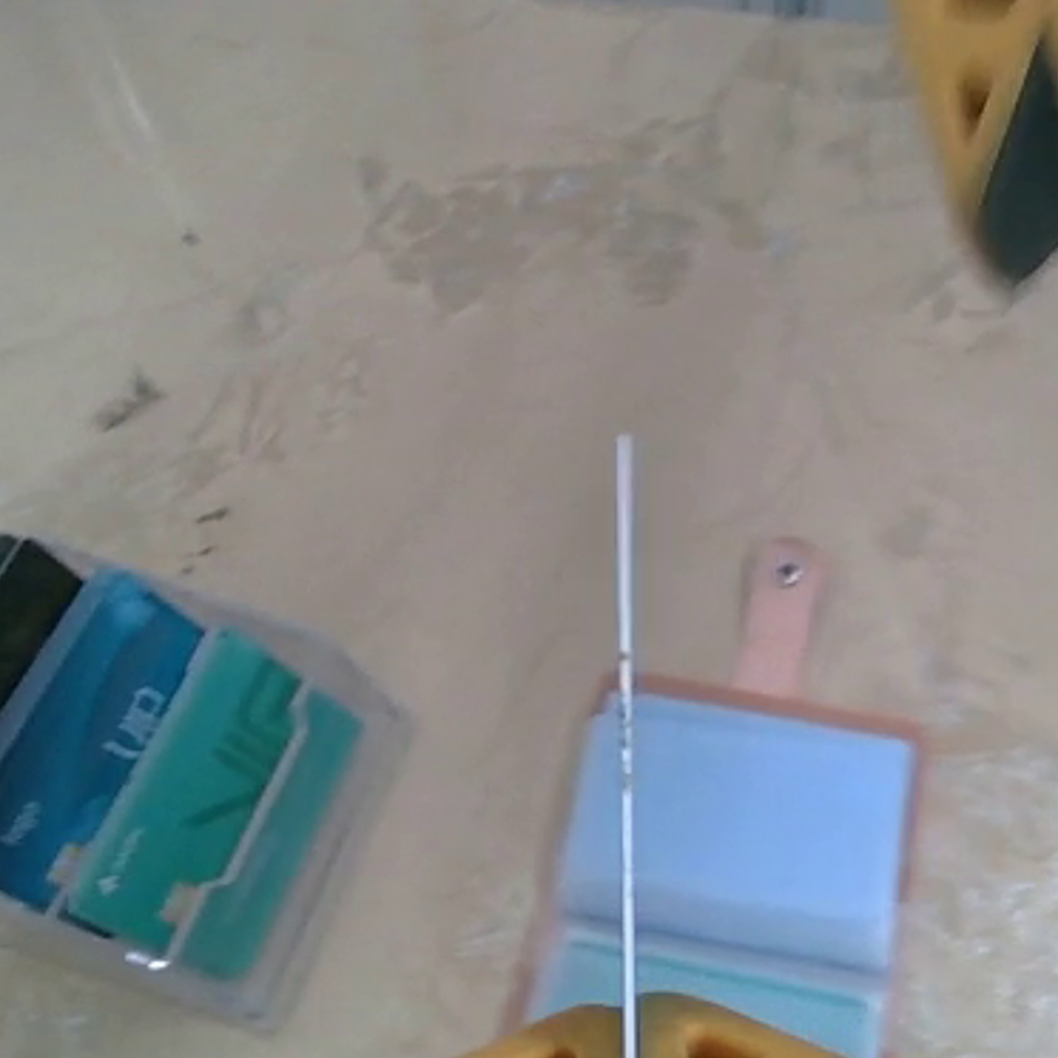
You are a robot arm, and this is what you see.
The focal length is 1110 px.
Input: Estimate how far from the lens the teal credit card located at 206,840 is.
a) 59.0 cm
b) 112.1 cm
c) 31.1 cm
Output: c
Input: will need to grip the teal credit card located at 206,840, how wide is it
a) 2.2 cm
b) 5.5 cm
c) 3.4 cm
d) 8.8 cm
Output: b
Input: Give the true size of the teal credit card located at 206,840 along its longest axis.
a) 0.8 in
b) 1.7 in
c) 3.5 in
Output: c
